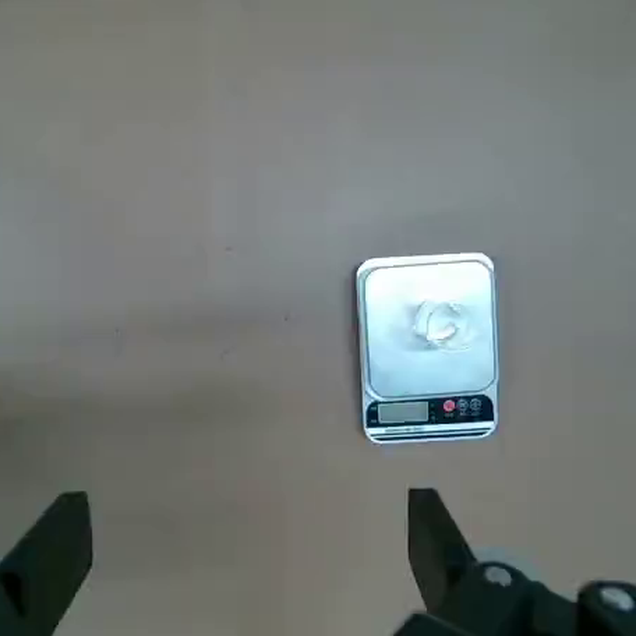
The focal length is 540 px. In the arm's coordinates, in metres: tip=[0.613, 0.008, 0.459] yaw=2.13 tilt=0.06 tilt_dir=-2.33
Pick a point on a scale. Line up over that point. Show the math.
Scale: at (428, 346)
Spot straight below the gripper: (283, 328)
Error right in the picture ≈ 0.153 m
Error up in the picture ≈ -0.017 m
Picture right, in the arm's axes = (cos(yaw), sin(yaw)) = (cos(2.13), sin(2.13)) = (-0.531, 0.848)
Picture up, in the arm's axes = (-sin(yaw), cos(yaw)) = (-0.848, -0.531)
Move = error right * picture right + error up * picture up = 0.153 * (-0.531, 0.848) + (-0.017) * (-0.848, -0.531) = (-0.067, 0.139) m
Goal = tip + move = (0.613, 0.008) + (-0.067, 0.139) = (0.546, 0.147) m
Length of the move = sqrt((-0.067)^2 + 0.139^2) = 0.154 m
Lined up before the move (within 0.02 m)? 0.154 >= 0.02, so no
